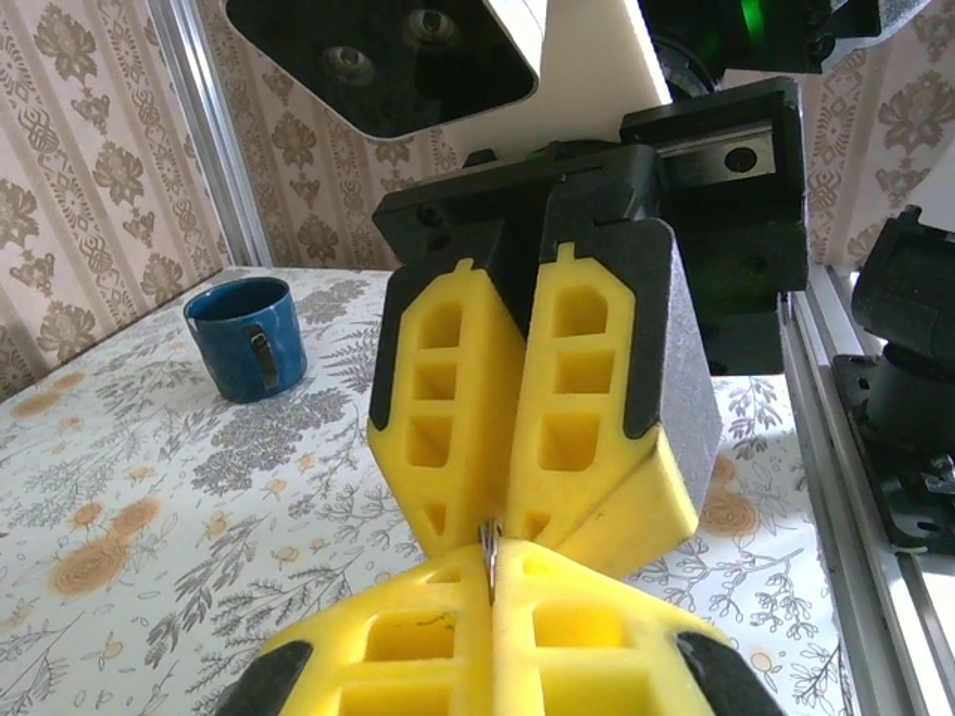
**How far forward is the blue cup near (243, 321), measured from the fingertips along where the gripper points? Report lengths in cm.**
roughly 36.2 cm

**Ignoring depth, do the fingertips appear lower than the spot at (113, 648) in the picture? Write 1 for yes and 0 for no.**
0

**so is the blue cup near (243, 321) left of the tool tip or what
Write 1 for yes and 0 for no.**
1

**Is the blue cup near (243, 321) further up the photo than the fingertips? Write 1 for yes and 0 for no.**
1

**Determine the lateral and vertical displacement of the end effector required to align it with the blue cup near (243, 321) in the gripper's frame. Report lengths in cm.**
left by 19.5 cm; down by 10.4 cm

